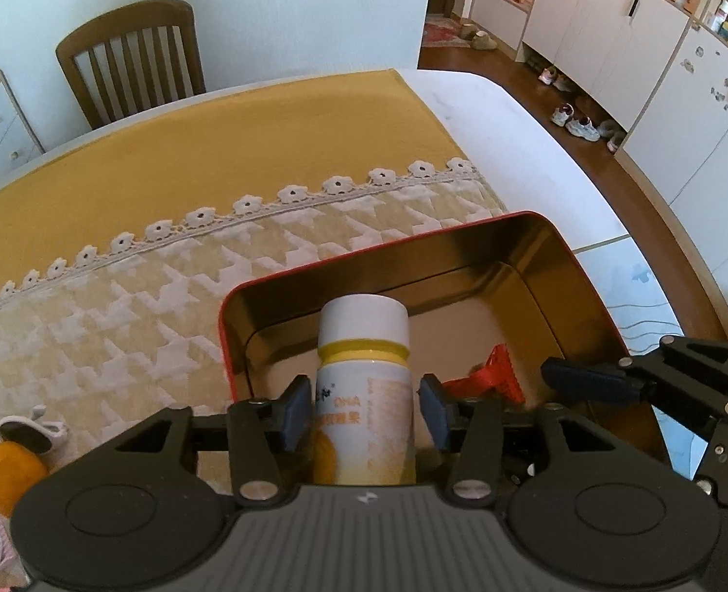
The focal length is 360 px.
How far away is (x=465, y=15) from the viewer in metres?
2.078

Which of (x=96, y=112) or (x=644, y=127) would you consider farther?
(x=644, y=127)

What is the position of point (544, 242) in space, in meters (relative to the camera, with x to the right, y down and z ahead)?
(0.104, -0.031, 0.191)

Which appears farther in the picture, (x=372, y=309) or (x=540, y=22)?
(x=540, y=22)

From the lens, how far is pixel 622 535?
3.8 cm

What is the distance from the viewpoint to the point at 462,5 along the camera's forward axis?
6.616ft

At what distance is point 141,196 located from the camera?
252mm

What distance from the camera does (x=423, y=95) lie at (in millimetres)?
337

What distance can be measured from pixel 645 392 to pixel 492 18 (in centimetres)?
280.6

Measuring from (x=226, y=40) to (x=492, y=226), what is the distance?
3.245ft

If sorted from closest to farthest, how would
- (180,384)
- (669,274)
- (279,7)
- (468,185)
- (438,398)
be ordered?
(438,398), (180,384), (468,185), (279,7), (669,274)

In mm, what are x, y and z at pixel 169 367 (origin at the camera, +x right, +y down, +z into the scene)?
(-118, 43, 195)

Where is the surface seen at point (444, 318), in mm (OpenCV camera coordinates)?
(49, 14, 219)

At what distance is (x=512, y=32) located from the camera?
1.820 metres

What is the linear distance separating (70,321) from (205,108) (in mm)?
239

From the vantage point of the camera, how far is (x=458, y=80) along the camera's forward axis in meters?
0.363

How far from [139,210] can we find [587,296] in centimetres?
31.6

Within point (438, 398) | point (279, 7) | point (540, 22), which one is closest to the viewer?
point (438, 398)

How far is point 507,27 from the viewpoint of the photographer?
183.5 centimetres

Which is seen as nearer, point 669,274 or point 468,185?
point 468,185

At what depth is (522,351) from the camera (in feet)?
0.697

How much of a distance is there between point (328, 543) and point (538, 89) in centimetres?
243.4
